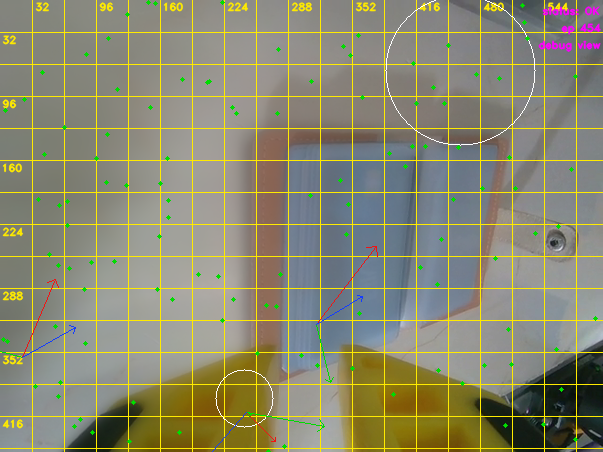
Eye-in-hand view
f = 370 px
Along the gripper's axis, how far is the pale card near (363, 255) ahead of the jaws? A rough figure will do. 70 mm.
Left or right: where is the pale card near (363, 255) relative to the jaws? The pale card near (363, 255)? right.
